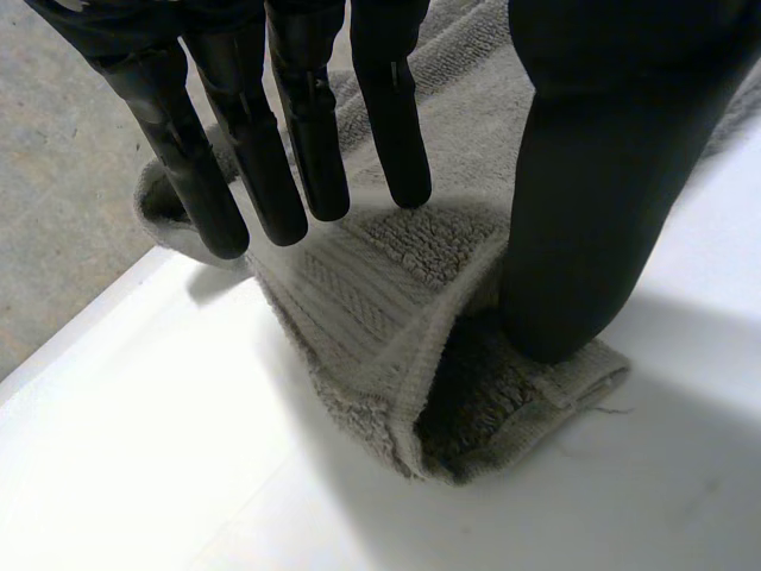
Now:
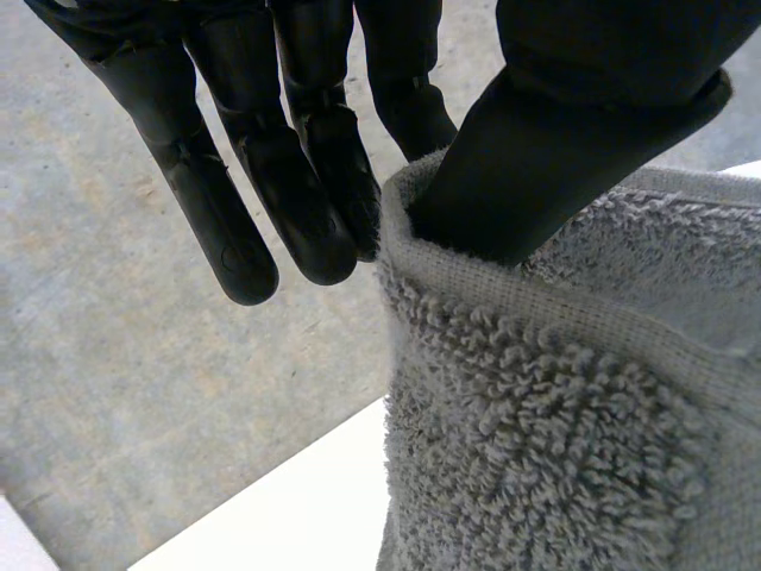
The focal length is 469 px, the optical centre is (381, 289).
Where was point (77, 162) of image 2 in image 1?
out of view
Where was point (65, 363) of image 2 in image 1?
out of view
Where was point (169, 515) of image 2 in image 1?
[37, 318]
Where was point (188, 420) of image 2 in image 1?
[21, 213]
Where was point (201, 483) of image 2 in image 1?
[63, 281]
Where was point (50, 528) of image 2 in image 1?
out of view
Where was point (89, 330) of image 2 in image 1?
out of view
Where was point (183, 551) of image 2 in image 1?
[58, 342]
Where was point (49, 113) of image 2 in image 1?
out of view
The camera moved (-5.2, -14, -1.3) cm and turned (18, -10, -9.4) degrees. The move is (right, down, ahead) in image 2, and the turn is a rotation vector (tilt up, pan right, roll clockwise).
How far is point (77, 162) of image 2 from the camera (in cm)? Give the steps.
Same point in image 1: out of view, so can't triangulate
Estimated depth ≈ 57.4 cm
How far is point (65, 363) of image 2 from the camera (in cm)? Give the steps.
Same point in image 1: out of view, so can't triangulate
Estimated depth ≈ 57.2 cm
